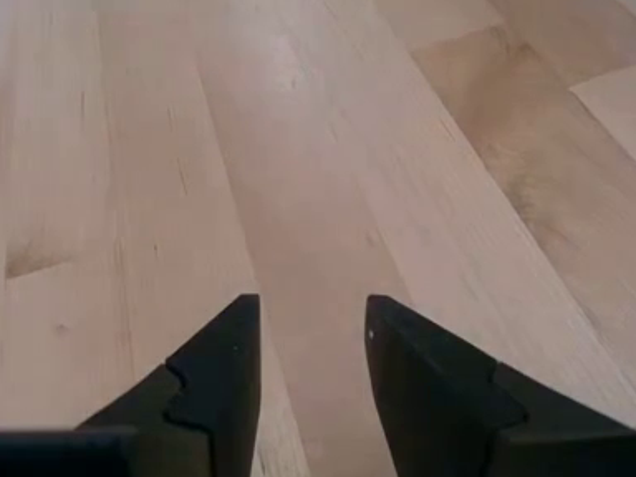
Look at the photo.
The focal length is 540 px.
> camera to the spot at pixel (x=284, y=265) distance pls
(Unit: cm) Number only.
19.0
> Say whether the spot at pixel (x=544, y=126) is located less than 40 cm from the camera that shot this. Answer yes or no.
Yes.
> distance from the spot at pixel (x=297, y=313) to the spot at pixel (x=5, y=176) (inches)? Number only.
6.0
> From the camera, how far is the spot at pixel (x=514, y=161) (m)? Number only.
0.206
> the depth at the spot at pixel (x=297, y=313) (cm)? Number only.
18.0
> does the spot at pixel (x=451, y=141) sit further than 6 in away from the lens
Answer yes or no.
Yes.
